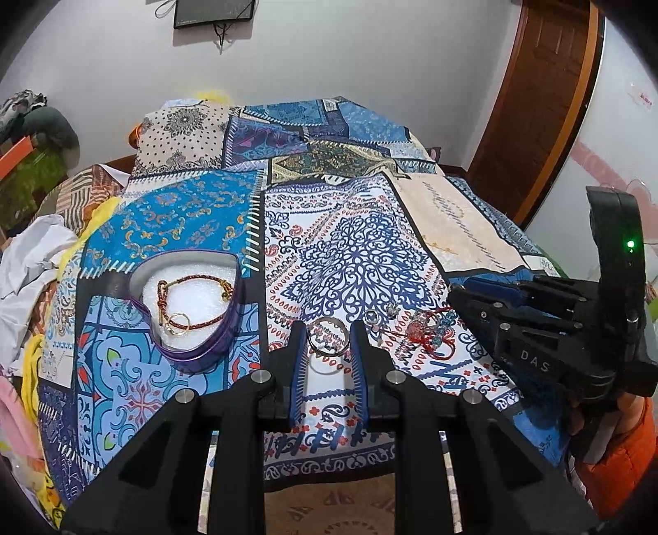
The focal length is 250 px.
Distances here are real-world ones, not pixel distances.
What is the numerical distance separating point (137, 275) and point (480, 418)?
0.770 ft

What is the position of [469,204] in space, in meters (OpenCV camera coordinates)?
(0.228, -0.100, 0.360)

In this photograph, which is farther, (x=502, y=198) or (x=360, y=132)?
(x=502, y=198)

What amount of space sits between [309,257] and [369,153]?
0.355 meters

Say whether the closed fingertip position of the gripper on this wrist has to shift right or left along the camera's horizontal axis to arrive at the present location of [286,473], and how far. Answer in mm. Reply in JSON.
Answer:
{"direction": "left", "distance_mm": 21}

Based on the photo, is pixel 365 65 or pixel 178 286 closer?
pixel 178 286

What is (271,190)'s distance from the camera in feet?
1.008

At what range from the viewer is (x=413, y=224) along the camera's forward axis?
261mm

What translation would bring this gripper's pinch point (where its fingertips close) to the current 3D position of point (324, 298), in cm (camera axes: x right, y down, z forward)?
(-0.4, -1.1, 5.1)

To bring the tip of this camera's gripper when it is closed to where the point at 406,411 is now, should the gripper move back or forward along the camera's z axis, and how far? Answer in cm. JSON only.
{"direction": "back", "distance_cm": 6.7}

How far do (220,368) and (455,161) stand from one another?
2.390 meters

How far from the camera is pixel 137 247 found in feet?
0.678

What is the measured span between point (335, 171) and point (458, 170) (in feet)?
6.981

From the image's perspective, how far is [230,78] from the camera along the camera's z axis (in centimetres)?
99.2

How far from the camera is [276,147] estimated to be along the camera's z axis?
56.6cm

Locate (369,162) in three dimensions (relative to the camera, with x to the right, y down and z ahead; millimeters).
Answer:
(74, -195, 451)

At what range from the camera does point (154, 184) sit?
40.9 cm

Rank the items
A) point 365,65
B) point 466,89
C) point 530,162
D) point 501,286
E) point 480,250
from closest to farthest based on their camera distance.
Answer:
point 501,286 → point 480,250 → point 365,65 → point 530,162 → point 466,89

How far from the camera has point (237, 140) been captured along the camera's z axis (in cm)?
51.8

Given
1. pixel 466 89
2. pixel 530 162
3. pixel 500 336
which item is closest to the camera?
pixel 500 336

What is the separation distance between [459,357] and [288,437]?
0.118 meters

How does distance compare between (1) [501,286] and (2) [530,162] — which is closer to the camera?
(1) [501,286]

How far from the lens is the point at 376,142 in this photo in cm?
63.8

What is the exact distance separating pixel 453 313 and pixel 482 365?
52mm

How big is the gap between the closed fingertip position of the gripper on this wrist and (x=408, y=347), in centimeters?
6.2

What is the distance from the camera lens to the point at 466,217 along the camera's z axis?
33.3 centimetres

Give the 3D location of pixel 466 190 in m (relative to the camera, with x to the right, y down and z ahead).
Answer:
(0.245, -0.133, 0.392)
